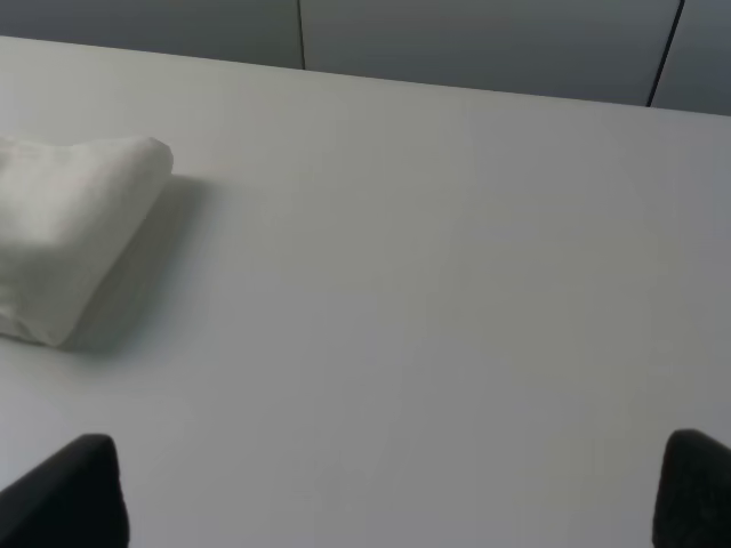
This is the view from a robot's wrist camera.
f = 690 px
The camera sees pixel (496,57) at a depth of 28 in.
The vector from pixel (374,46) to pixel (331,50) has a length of 2 in.
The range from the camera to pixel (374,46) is 29 in.
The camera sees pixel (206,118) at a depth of 25 in.
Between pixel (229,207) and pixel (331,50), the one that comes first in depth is pixel (229,207).
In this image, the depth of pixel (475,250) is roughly 20 in.
